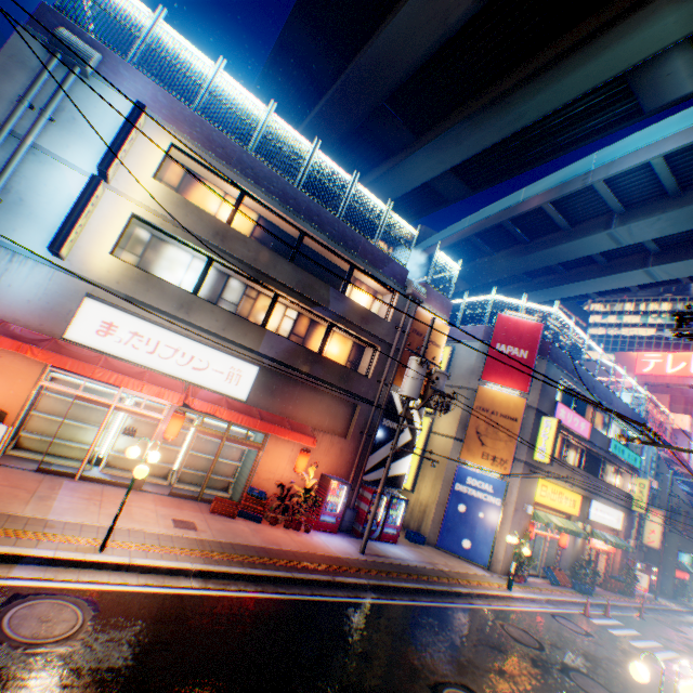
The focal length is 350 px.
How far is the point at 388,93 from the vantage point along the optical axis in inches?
852

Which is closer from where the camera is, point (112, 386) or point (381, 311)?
point (112, 386)

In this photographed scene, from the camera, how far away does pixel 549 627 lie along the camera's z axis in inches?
520

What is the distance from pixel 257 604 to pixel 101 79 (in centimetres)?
1573

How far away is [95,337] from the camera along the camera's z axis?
11.0 metres

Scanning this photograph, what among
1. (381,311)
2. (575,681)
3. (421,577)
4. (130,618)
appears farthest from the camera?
(381,311)

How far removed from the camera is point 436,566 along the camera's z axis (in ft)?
49.1

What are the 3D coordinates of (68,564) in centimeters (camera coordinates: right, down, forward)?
(-550, 432, 686)

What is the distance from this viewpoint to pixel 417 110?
23.8 metres

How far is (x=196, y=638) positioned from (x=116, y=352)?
28.3 feet

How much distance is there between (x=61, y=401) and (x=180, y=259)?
634cm

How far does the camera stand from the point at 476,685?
786cm

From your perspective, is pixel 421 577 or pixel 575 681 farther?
pixel 421 577

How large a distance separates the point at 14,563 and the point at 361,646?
7151 millimetres

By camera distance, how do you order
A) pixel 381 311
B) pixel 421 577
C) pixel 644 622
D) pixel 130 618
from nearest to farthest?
pixel 130 618
pixel 421 577
pixel 381 311
pixel 644 622

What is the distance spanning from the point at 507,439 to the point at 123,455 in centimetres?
1805

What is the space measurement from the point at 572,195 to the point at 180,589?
101 ft

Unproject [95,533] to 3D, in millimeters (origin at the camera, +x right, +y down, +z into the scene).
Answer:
(-5827, 4342, 8055)

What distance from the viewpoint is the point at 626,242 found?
24734 millimetres

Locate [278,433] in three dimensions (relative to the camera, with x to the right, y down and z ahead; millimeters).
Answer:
(-2545, 3278, 13031)

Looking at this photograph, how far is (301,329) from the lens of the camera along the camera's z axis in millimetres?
15758

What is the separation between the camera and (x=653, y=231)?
23.1 meters

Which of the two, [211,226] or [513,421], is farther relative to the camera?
[513,421]
